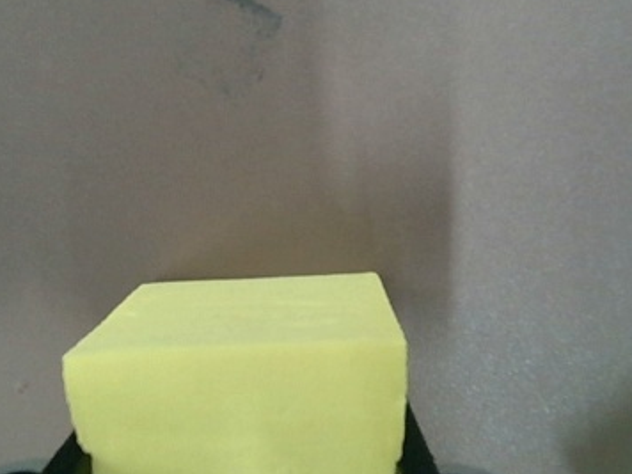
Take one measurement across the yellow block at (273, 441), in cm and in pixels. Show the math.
True size ≈ 5.9 cm
Opposite edges: (80, 441), (400, 441)
Size in pixels = 400 - 80 = 320 px
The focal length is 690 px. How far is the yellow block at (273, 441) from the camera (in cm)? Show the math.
Depth = focal length × true size / size in pixels = 690 × 5.9 / 320 = 12.7 cm
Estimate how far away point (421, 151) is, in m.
0.17
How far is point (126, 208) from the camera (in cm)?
18.0
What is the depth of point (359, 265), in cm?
17.7
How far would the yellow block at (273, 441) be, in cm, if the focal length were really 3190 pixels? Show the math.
Depth = focal length × true size / size in pixels = 3190 × 5.9 / 320 = 58.8 cm
